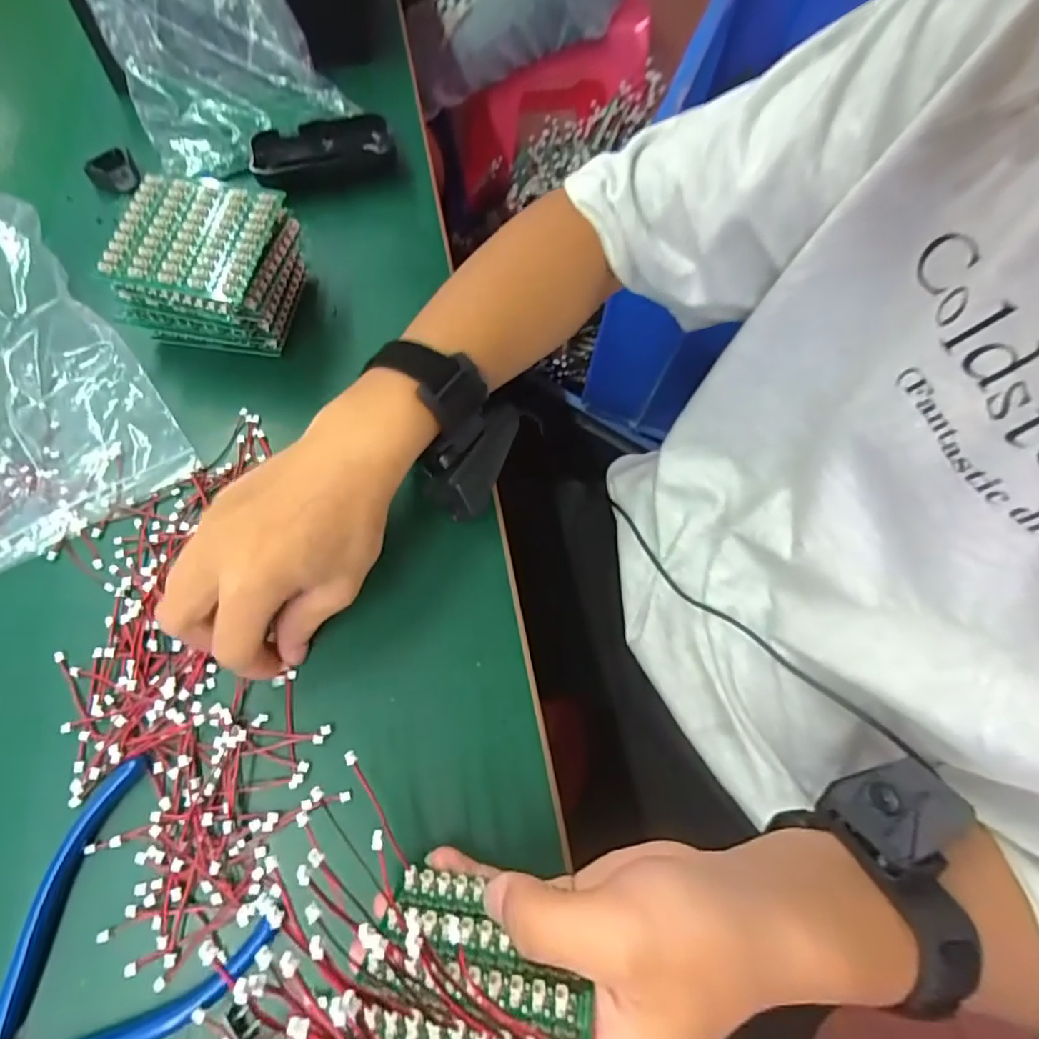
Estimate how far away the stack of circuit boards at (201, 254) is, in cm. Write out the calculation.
Edge pixels: (98, 267), (305, 267)
Actual span ~ 13.1 cm
Span in pixels = 305 - 98 = 207 px
Focal length ~ 570 px
Distance from the camera = focal length * actual span / span in pixels = 570 * 13.1 / 207 = 36.1 cm
